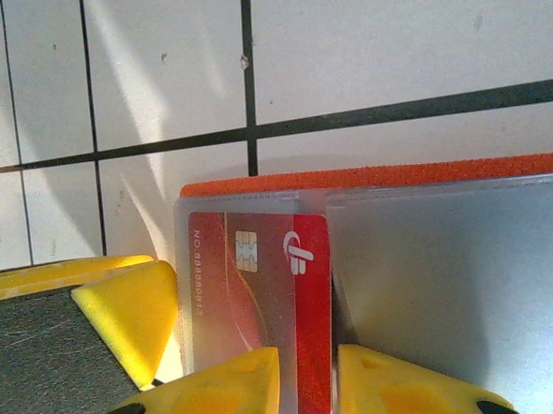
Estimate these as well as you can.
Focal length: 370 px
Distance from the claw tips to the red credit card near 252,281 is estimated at 26 millimetres.
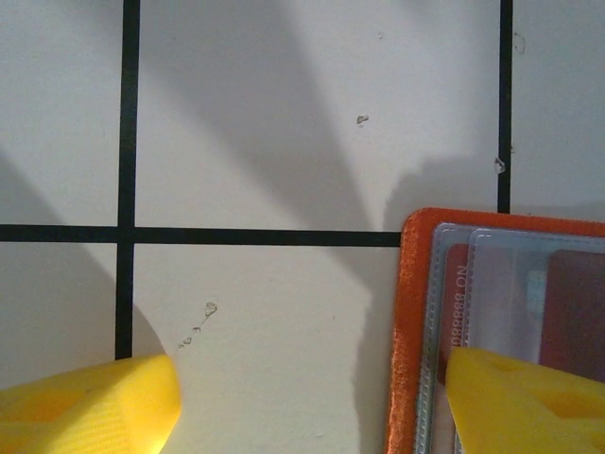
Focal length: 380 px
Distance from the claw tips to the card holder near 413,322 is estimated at 30 millimetres.
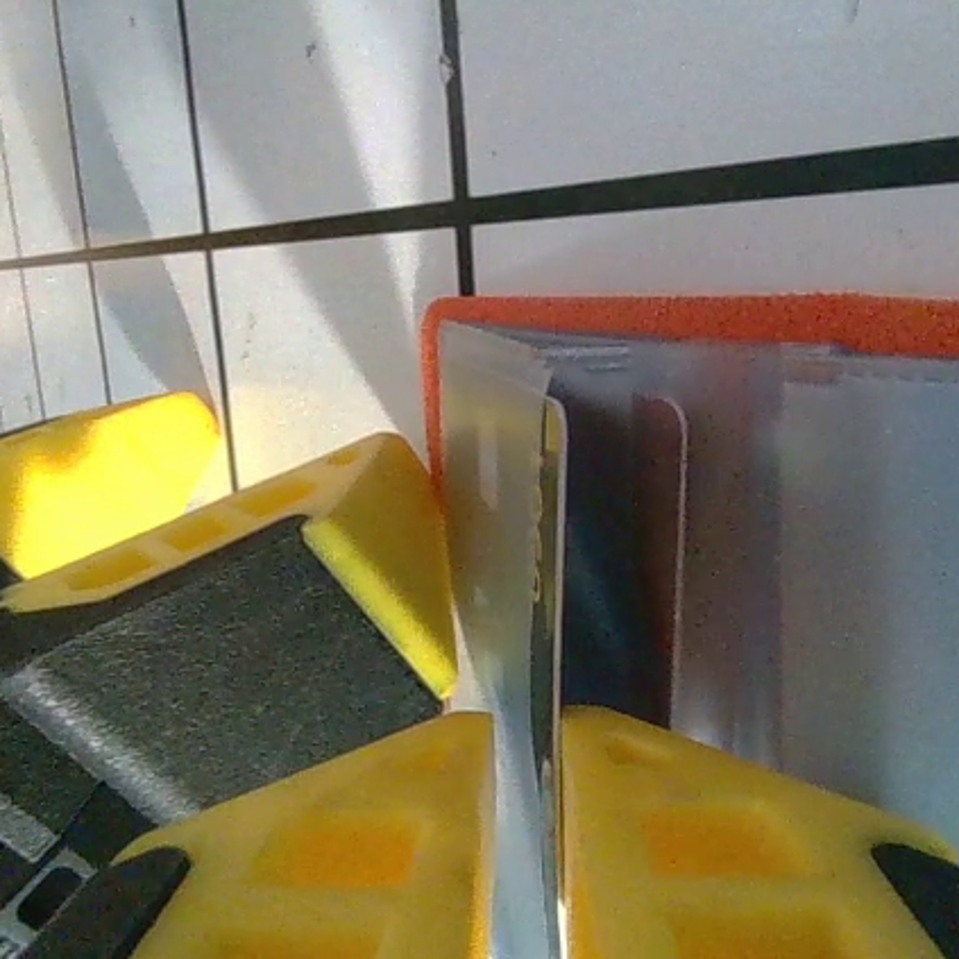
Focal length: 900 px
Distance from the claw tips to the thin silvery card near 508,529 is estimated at 31 millimetres.
